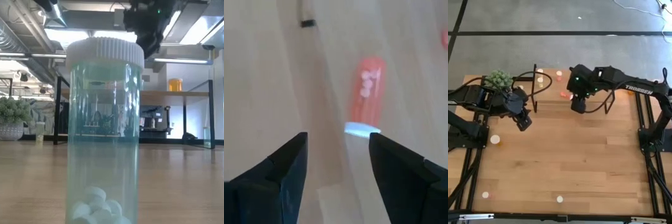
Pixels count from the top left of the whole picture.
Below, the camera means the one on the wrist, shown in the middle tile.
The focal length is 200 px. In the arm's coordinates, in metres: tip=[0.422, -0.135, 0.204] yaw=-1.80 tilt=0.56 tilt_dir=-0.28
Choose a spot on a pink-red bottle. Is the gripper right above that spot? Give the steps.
Pink-red bottle: at (367, 87)
Going straight down, the gripper lands at: (320, 150)
Gap right in the image ≈ 0.037 m
Gap up in the image ≈ 0.055 m
Image right, in the arm's axes = (cos(yaw), sin(yaw)) = (cos(-1.80), sin(-1.80)) = (-0.227, -0.974)
Image up, in the arm's axes = (-sin(yaw), cos(yaw)) = (0.974, -0.227)
Move = gap right × image right + gap up × image up = 0.037 × (-0.227, -0.974) + 0.055 × (0.974, -0.227) = (0.045, -0.049) m
Target = tip + move = (0.422, -0.135) + (0.045, -0.049) = (0.467, -0.184) m
Length of the move = √(0.045² + (-0.049)²) = 0.067 m
Lined up (within 0.02 m)? 0.067 ≥ 0.02, so no
